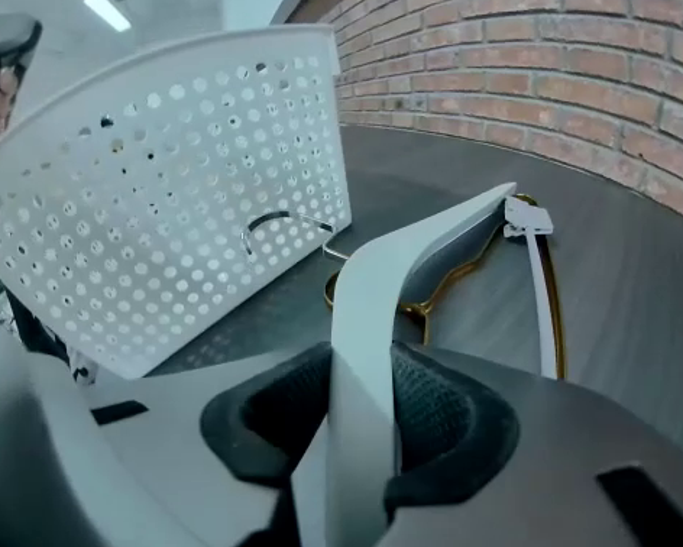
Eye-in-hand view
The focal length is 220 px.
The estimated distance from the basket wall at (165, 203) to pixel (274, 313) is 5.1 in.
From the viewpoint of this photo, the basket wall at (165, 203) is 5.1 in away.
Depth comparison of pixel (411, 352) and pixel (514, 61): the farther is pixel (514, 61).
Pixel (242, 71) sits 4.3 in from the camera.
The camera's distance to pixel (539, 201) is greater than its distance to pixel (219, 87) by 4.6 in.
The z-distance from the camera to pixel (274, 313) is 8.1 in.
